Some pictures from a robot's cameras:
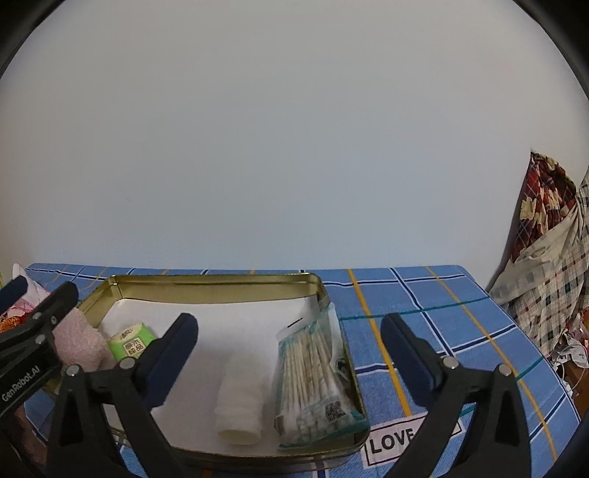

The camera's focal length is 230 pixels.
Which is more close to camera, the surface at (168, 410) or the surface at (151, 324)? the surface at (168, 410)
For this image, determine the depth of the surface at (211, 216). 13.3 inches
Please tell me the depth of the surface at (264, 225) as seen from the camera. 13.6 inches
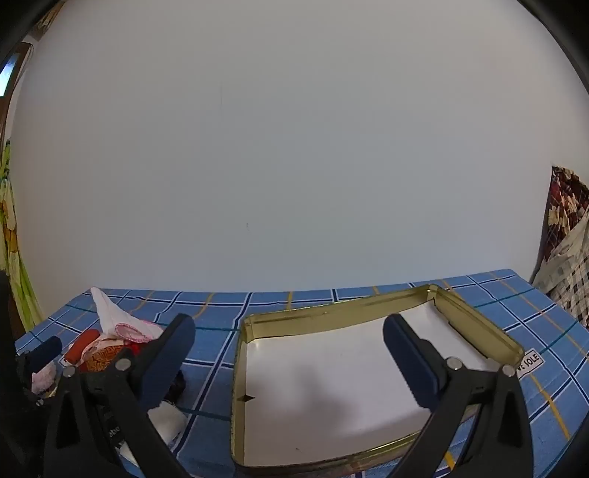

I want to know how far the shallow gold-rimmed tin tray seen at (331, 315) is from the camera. 11.4 inches
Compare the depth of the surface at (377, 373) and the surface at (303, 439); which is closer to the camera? the surface at (303, 439)
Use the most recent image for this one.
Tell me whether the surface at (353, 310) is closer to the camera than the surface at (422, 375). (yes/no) no
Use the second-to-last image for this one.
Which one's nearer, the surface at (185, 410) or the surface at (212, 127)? the surface at (185, 410)
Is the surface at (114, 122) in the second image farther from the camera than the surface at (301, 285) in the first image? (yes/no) yes
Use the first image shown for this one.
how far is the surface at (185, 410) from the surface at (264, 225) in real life 10.8 inches
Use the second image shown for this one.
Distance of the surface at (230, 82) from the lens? 12.2 inches
